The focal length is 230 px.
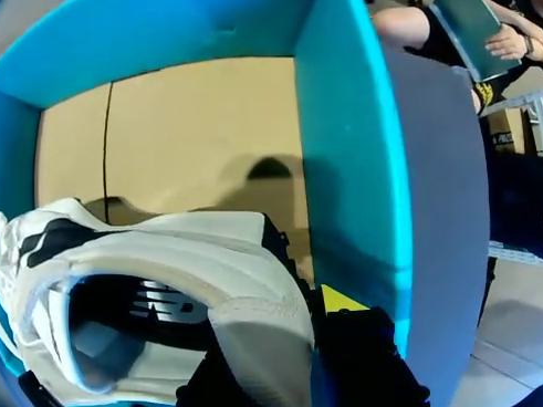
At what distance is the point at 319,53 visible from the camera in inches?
5.70

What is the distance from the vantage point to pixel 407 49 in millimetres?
649

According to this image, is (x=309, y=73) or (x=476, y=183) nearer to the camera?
(x=309, y=73)

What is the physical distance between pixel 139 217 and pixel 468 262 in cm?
43.8

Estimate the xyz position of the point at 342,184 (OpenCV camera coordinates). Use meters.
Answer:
(0.043, -0.012, 0.139)

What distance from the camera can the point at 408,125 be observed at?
0.787 ft

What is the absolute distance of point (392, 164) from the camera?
8.8 cm

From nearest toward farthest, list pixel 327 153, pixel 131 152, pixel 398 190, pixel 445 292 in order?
pixel 398 190 < pixel 327 153 < pixel 131 152 < pixel 445 292

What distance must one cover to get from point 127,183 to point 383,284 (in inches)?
9.14

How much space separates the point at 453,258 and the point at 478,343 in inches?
67.39

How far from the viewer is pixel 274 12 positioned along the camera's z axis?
0.14m

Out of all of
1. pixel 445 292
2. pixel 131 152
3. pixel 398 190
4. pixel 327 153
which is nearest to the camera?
pixel 398 190

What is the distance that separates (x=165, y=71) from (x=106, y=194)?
141 millimetres

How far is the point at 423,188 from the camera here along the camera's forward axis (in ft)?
0.79

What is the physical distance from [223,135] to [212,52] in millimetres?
90

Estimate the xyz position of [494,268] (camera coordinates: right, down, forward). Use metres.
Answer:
(1.591, 0.490, 1.050)

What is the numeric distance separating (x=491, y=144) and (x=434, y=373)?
3.699 feet

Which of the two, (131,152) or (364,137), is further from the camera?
(131,152)

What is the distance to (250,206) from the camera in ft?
0.70

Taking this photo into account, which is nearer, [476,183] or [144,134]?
[144,134]

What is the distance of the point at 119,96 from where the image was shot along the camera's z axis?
19.7 centimetres

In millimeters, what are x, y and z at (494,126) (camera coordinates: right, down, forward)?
(1071, -385, 692)

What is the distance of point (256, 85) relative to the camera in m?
0.21
